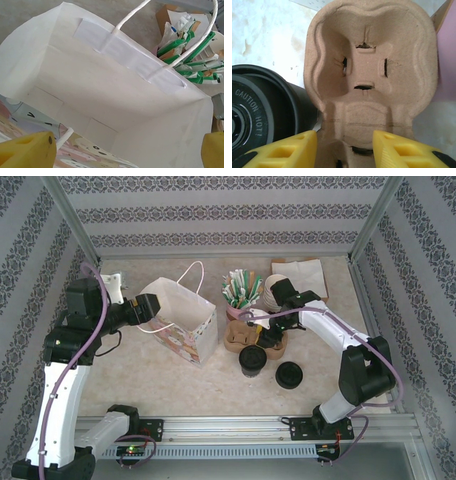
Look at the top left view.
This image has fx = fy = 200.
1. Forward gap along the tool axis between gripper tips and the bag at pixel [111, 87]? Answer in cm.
20.7 centimetres
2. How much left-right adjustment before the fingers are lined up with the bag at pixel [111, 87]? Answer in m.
Left: 0.028 metres
